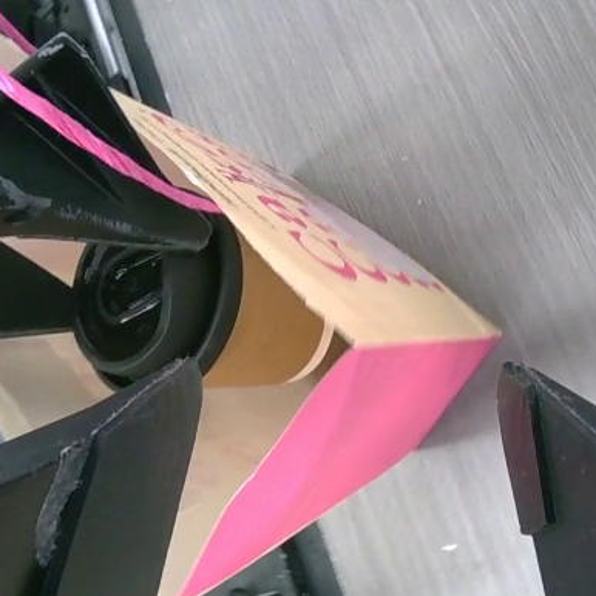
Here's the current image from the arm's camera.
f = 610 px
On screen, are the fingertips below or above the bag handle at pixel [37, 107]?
Below.

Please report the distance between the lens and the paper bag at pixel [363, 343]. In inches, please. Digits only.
7.1

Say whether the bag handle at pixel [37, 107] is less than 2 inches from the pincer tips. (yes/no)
No.

